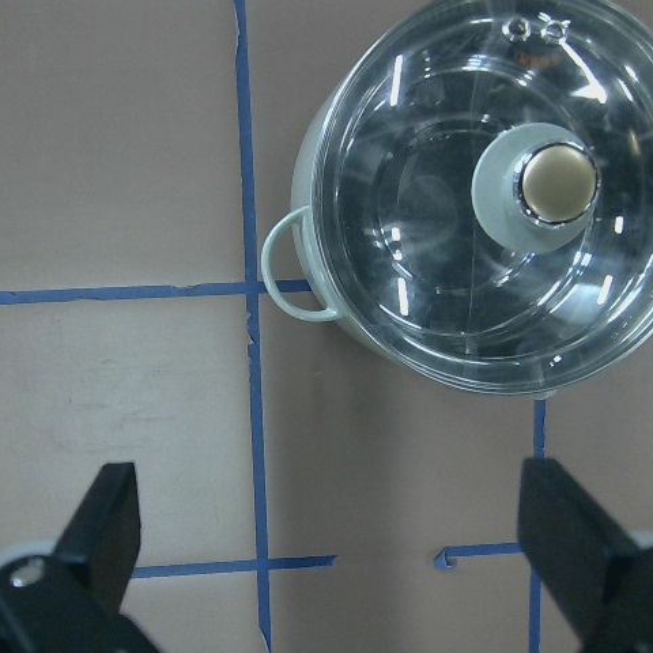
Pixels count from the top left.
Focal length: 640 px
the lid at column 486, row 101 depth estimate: 426 millimeters
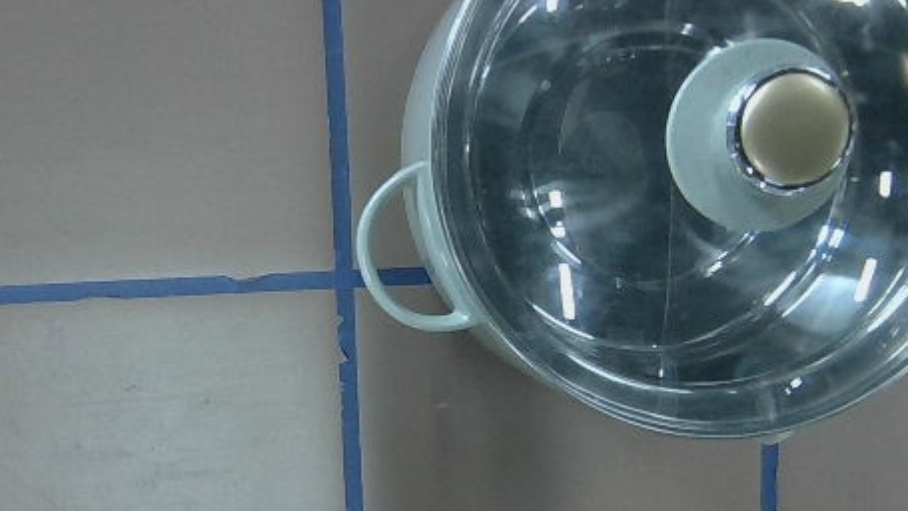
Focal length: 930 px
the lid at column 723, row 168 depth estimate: 326 millimeters
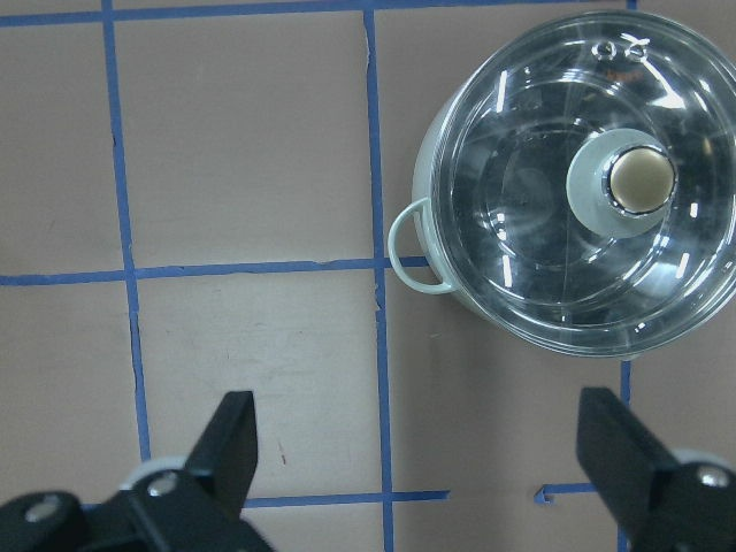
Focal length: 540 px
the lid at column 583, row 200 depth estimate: 339 millimeters
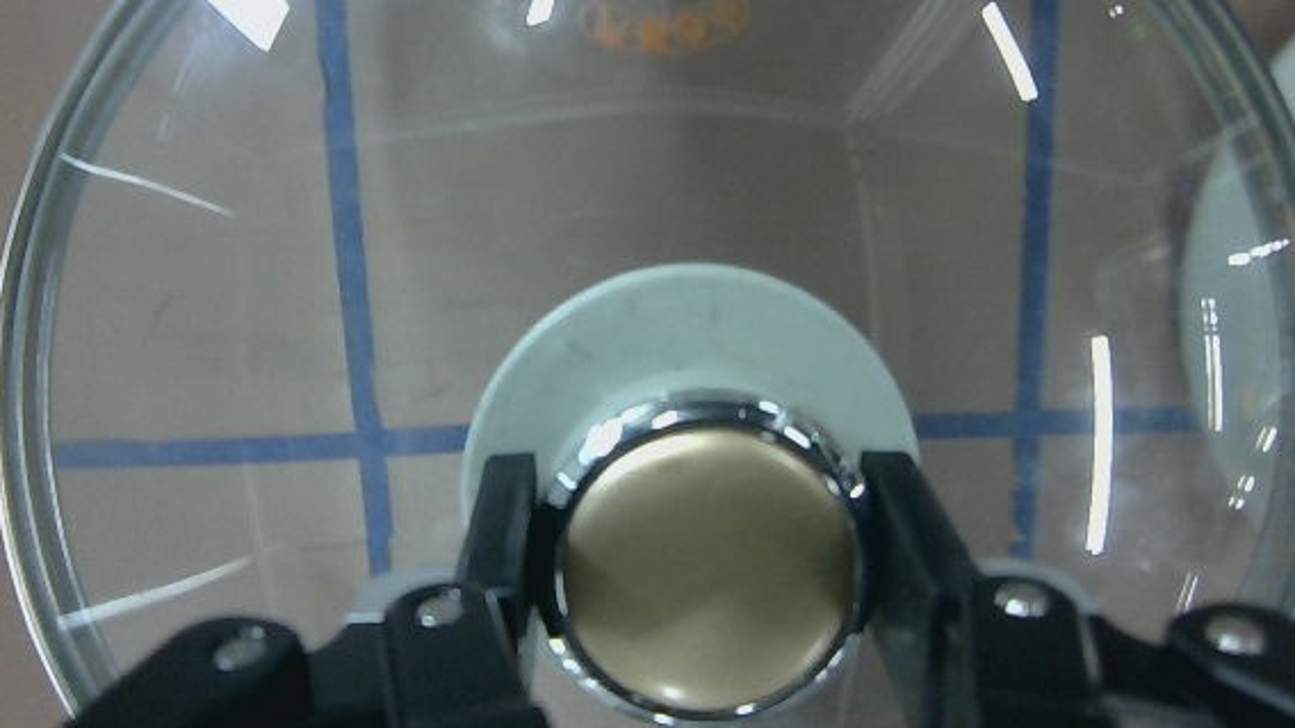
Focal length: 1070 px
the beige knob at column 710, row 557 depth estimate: 130 millimeters
